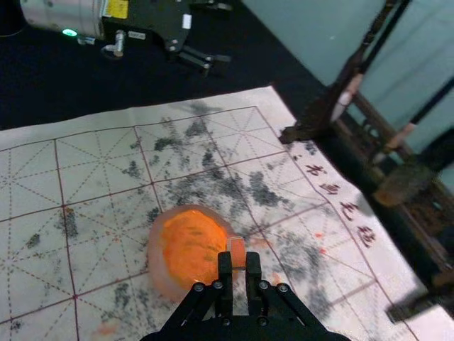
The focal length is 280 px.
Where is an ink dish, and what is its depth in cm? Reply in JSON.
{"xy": [189, 249], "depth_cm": 28.2}
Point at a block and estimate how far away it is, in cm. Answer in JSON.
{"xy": [237, 249], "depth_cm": 15.9}
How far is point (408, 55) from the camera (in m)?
0.384
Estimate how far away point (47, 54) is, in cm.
44.7
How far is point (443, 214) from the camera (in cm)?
26.5
